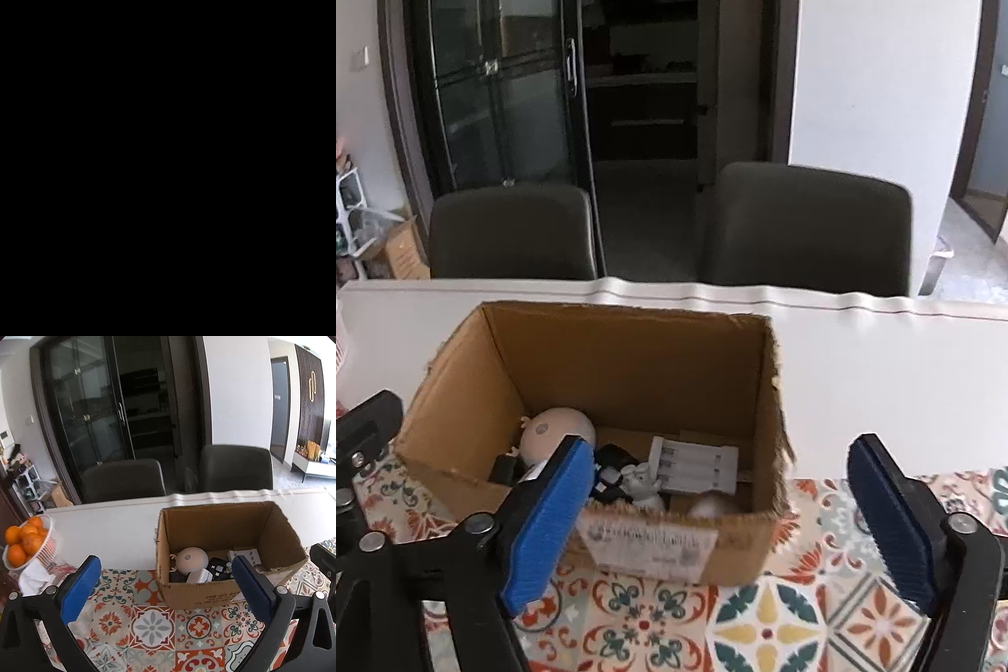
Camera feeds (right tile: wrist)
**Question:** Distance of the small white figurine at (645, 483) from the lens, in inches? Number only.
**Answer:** 12

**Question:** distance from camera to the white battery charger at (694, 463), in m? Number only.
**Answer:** 0.33

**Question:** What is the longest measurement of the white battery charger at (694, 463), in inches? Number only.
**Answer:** 3

